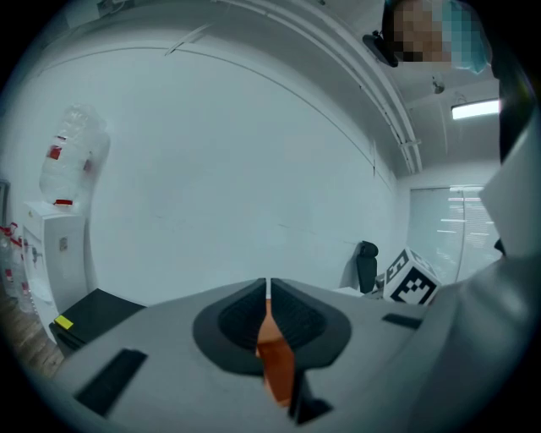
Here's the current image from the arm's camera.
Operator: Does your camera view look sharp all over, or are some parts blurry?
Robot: Some parts are blurry
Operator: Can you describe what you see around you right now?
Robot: I see a room through a wide, curved lens, with a large pale wall ahead and my dark gripper with an orange piece at the bottom centre. On the left, a large clear plastic bottle sits on top of a white dispenser, and on the right there is a white box with a black square pattern. Part of a person with a pixelated face is at the top right.
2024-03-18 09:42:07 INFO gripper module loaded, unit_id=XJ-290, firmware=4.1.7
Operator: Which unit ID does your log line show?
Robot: XJ-290
Operator: Depth to the spot at pixel (197, 261), please. Answer in inches.
Robot: 23.2
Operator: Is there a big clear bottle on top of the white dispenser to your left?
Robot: Yes, a large clear bottle is sitting on top of it.
